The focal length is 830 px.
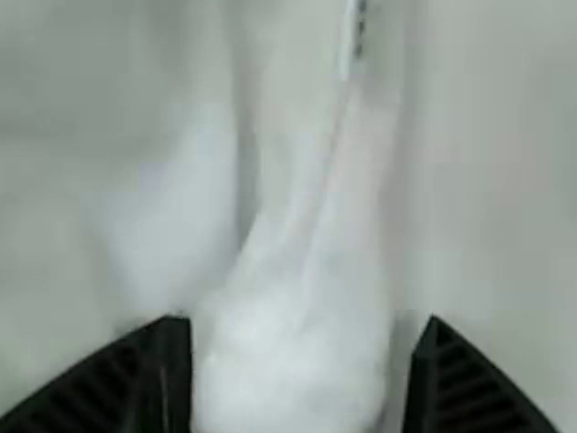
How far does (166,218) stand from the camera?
14.6cm

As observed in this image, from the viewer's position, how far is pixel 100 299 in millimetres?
150

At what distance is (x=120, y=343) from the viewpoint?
0.133m

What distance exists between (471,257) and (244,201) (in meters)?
0.044

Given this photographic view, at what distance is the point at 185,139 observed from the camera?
0.463 feet

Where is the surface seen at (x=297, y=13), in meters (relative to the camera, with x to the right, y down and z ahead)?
(0.001, -0.033, 0.134)

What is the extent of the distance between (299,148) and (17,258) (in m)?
0.054

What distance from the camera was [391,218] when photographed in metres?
0.150

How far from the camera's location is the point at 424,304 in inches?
6.21

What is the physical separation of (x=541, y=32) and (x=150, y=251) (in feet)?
0.250

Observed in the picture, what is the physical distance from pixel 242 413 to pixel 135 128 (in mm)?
56

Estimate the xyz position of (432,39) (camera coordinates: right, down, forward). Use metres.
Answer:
(0.023, -0.029, 0.139)

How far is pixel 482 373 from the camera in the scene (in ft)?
0.422

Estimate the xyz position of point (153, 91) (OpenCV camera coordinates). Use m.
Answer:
(-0.022, -0.021, 0.137)

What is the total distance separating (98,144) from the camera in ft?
0.459

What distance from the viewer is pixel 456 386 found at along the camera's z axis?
0.413 feet

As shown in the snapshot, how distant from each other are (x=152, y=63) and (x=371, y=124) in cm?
3.8

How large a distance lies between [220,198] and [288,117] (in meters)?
0.019
